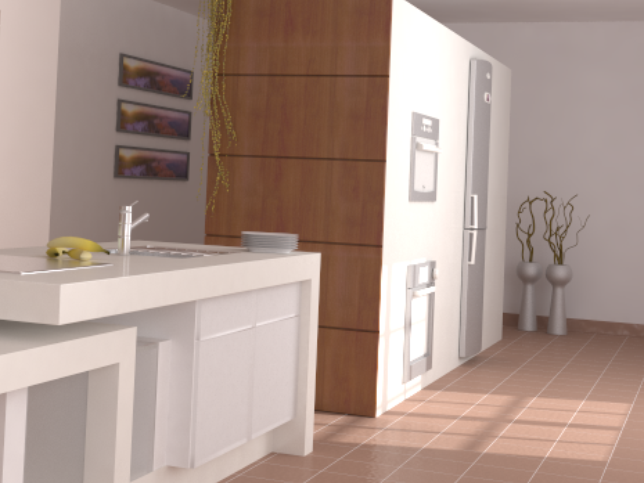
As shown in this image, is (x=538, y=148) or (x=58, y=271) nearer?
(x=58, y=271)

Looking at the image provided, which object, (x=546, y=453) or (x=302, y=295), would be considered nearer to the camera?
(x=302, y=295)

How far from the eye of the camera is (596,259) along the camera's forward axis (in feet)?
33.5

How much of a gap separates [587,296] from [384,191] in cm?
480

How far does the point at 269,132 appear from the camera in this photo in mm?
5994

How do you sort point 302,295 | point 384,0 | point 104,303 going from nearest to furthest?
point 104,303 → point 302,295 → point 384,0

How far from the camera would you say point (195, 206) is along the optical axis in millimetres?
10751

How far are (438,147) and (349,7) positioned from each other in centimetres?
122

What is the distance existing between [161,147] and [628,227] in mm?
3775

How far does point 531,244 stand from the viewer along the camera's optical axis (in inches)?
407

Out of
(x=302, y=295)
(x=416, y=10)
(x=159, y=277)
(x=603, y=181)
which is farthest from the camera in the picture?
(x=603, y=181)

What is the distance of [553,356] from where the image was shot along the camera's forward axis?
8574mm

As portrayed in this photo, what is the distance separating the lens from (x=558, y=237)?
10.3 metres

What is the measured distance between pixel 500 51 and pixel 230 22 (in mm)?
4771

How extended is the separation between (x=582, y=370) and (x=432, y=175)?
1921mm

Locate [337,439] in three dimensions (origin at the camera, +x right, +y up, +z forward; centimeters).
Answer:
(6, -83, 534)

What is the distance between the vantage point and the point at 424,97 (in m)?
6.56

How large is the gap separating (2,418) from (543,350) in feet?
20.5

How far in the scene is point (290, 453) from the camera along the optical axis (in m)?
4.98

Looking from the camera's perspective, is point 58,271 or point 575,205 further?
point 575,205

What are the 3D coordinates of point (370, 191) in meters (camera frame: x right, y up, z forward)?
(0.22, 0.24, 5.85)

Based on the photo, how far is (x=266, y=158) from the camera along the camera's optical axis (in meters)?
6.00

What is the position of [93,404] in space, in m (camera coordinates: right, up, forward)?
(-0.64, -0.46, 3.43)
